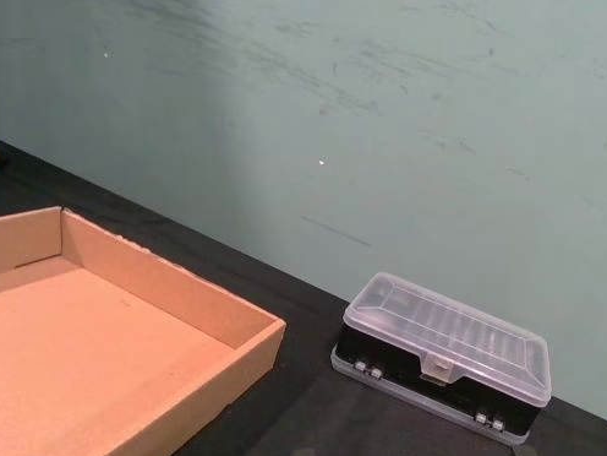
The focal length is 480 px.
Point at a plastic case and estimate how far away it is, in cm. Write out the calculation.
Pixel: (449, 359)
Opposite edges: (344, 315), (548, 400)
Span in pixels = √((548 - 344)² + (400 - 315)²) = 221 px
Real span ≈ 15.2 cm
Depth = focal length × real span / span in pixels = 480 × 15.2 / 221 = 33.0 cm
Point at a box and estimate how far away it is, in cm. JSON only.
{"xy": [118, 351], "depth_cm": 30.5}
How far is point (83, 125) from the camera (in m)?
0.838
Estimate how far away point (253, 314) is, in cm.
33.0
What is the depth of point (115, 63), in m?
0.770
